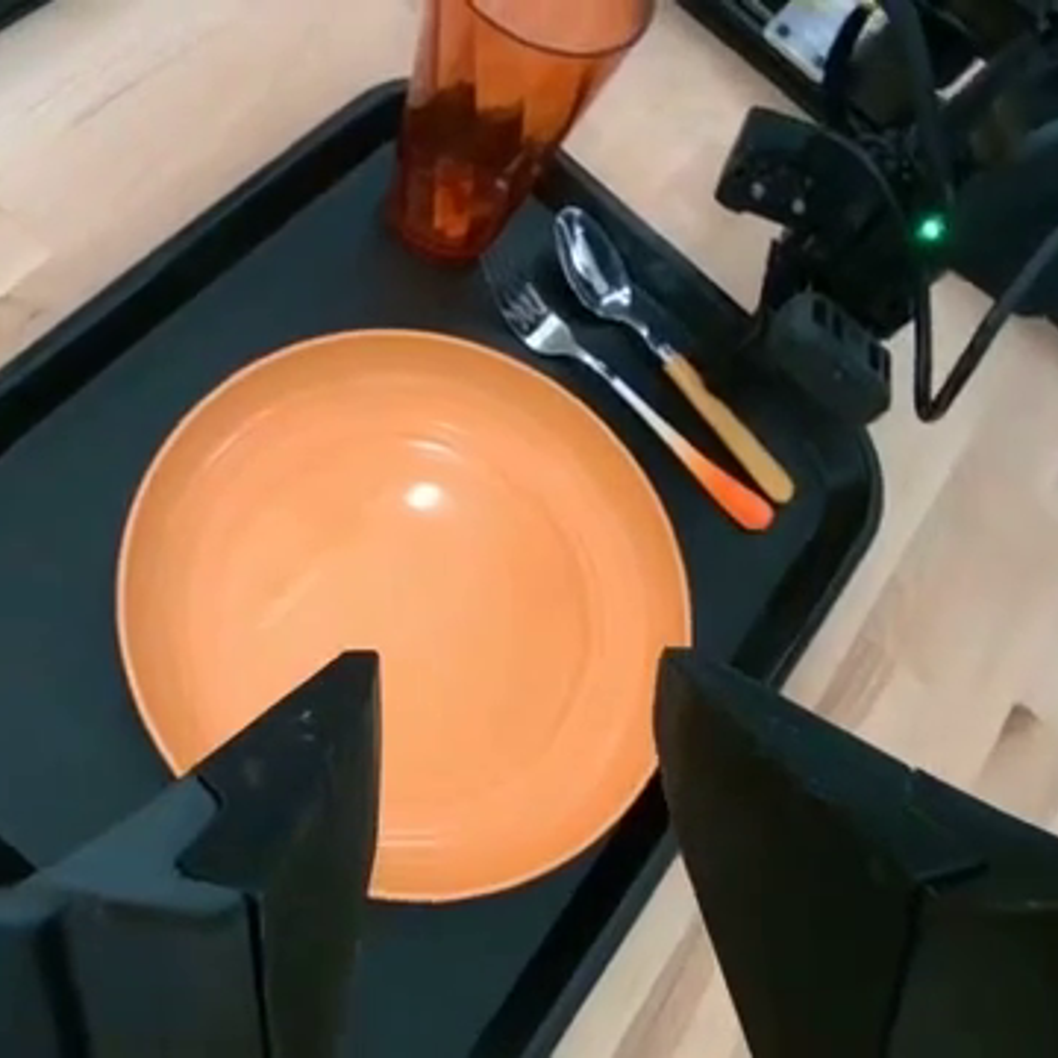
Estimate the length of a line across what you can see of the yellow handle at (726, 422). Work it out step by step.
Actual size: about 9.9 cm
Edges: (668, 353), (789, 498)
Apparent size = sqrt((789 - 668)^2 + (498 - 353)^2) = 189 px
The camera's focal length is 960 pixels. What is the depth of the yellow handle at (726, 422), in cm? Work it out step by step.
Depth = focal length * actual size / apparent size = 960 * 9.9 / 189 = 50.3 cm
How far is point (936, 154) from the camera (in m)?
0.375
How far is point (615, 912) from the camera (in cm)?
39.2
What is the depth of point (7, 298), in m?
0.432
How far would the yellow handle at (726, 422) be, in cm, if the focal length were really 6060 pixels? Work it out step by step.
Depth = focal length * actual size / apparent size = 6060 * 9.9 / 189 = 317.4 cm
